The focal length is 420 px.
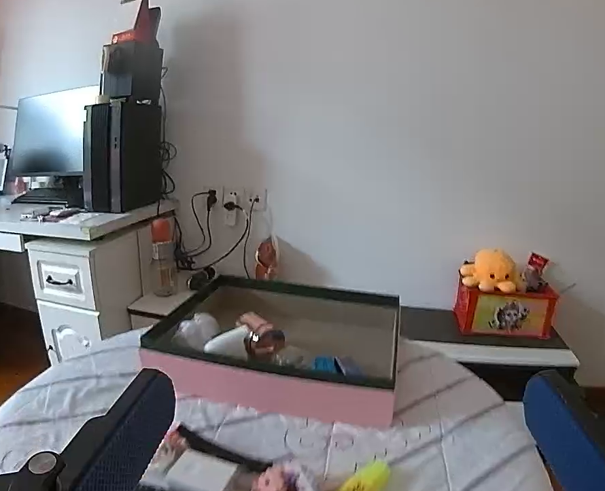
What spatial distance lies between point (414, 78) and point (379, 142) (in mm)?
265

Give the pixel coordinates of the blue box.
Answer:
(337, 367)

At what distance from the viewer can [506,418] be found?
15.25 inches

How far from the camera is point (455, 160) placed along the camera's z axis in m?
1.381

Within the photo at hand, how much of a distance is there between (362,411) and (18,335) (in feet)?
7.108

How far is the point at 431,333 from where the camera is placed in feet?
4.265

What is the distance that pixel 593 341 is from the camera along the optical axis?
1.405 metres

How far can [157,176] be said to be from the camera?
59.23 inches

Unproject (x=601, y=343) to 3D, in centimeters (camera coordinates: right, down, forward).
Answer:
(124.3, 41.4, 139.8)

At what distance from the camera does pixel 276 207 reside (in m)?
1.547

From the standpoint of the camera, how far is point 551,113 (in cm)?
126.6

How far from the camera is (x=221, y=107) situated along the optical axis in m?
1.507

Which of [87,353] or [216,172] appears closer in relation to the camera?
[87,353]

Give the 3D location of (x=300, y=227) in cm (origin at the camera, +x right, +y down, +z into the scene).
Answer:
(-0.9, -6.7, 154.4)

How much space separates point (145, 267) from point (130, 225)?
0.520 feet

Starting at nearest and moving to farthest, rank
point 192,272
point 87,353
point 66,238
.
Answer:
1. point 87,353
2. point 66,238
3. point 192,272

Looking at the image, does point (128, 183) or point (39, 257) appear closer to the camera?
point (39, 257)

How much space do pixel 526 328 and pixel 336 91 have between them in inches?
41.51
